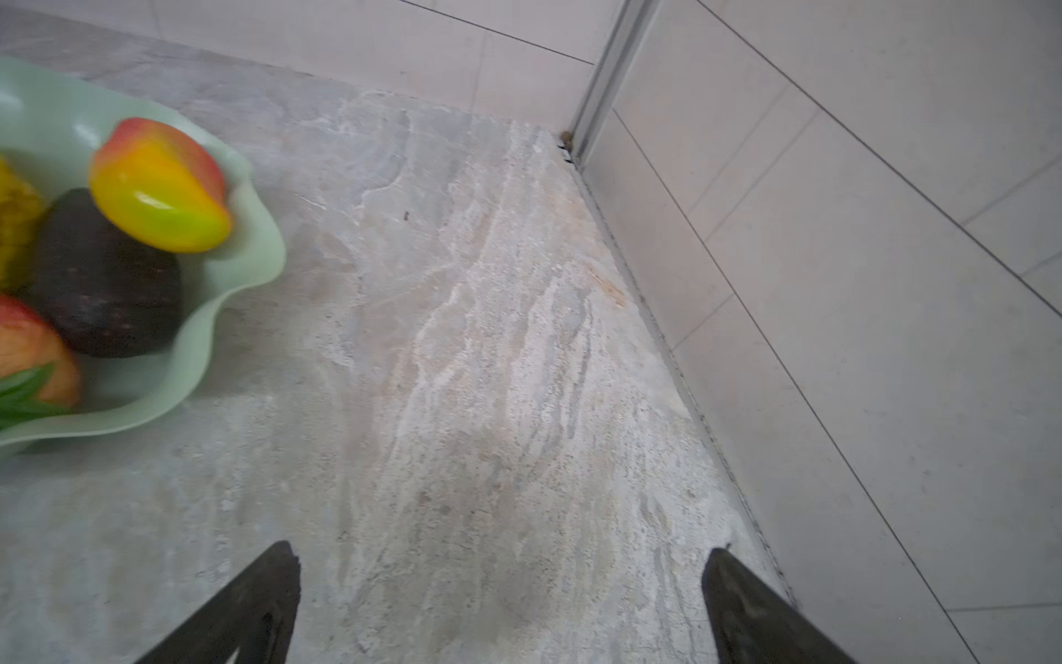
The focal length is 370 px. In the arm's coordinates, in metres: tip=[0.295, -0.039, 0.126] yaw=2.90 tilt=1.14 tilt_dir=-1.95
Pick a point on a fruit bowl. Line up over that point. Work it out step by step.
Fruit bowl: at (79, 107)
Going straight down, the gripper lands at: (446, 607)
Offset right in the picture ≈ -0.230 m
Offset up in the picture ≈ 0.206 m
Picture right, in the arm's axes = (cos(yaw), sin(yaw)) = (cos(2.90), sin(2.90)) = (-0.971, 0.239)
Picture up, in the arm's axes = (-sin(yaw), cos(yaw)) = (-0.239, -0.971)
Move = offset right × picture right + offset up × picture up = -0.230 × (-0.971, 0.239) + 0.206 × (-0.239, -0.971) = (0.174, -0.255) m
Goal = tip + move = (0.295, -0.039) + (0.174, -0.255) = (0.469, -0.294) m
Distance to move = √(0.174² + (-0.255)²) = 0.309 m
Already lined up (within 0.02 m)? 0.309 ≥ 0.02, so no
